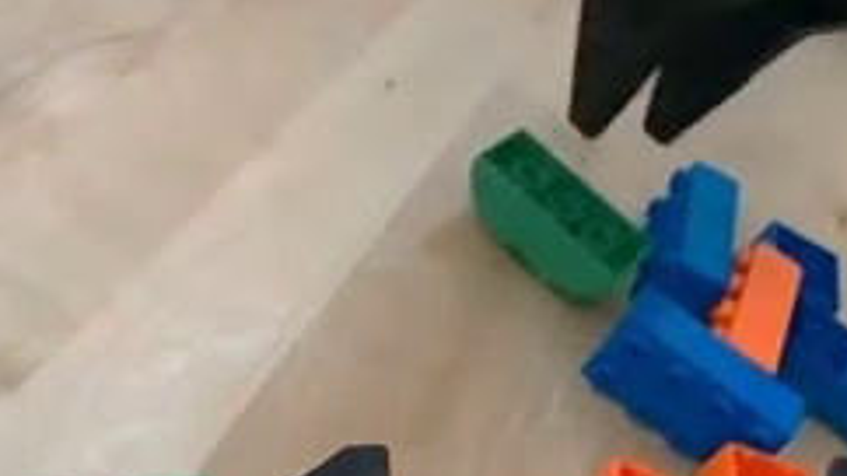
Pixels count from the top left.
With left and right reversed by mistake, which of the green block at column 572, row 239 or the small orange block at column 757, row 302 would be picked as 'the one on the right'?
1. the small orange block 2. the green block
2
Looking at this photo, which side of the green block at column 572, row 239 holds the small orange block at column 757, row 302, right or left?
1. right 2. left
1
